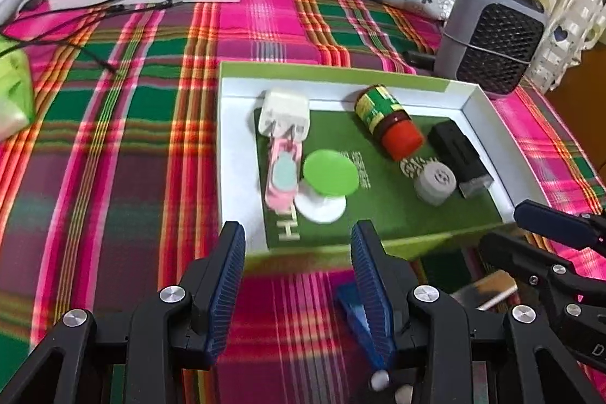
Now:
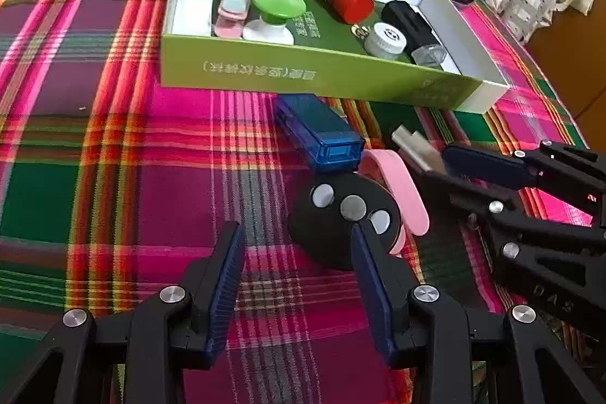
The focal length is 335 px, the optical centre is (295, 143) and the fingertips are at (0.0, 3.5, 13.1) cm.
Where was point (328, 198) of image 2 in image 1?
[385, 382]
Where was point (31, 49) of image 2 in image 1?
[76, 222]
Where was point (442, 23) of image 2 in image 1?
[487, 134]
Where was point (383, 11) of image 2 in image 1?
[430, 134]
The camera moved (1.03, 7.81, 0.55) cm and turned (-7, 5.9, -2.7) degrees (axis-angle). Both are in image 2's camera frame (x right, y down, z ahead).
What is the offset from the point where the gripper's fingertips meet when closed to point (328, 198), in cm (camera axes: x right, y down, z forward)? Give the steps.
Same point in image 1: (385, 382)
Lens distortion: too large to triangulate
Depth by eye ≈ 13.8 cm
Right of the camera = (x - centre x) · depth / focal length = (328 - 295) · 13.8 / 335 = 1.4 cm
Down from the camera = (y - centre y) · depth / focal length = (198 - 143) · 13.8 / 335 = 2.3 cm
Offset = (right, down, depth) - fingertips = (1.4, 2.3, 13.8) - (0.0, 3.5, 13.1) = (1.4, -1.2, 0.7) cm
Would closing now pinch that exact spot? maybe
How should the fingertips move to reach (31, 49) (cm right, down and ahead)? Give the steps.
Same point in image 1: (76, 222)
Lens distortion: too large to triangulate
Depth by eye ≈ 15.0 cm
Right of the camera ≈ -16.0 cm
Down from the camera ≈ -5.7 cm
Offset = (right, down, depth) - fingertips = (-16.0, -5.7, 15.0) - (0.0, 3.5, 13.1) = (-16.0, -9.2, 1.9) cm
Would closing now pinch that exact spot? no
